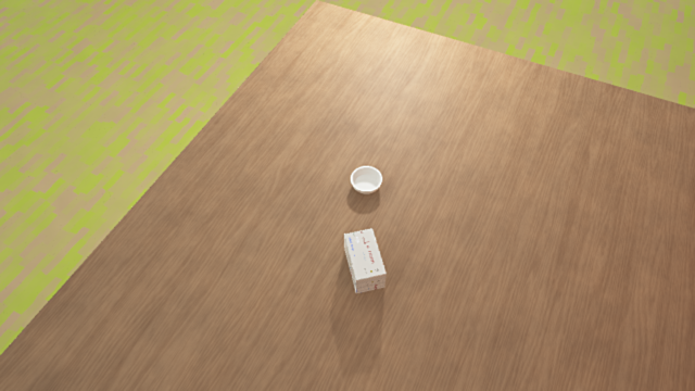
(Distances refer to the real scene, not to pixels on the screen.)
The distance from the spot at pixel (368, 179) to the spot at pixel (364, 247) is 161 millimetres.
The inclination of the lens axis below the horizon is 56°.
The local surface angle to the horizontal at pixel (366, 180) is 1°.
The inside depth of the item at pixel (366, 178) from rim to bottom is 14 millimetres.
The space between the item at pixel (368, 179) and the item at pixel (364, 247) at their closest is 88 millimetres.
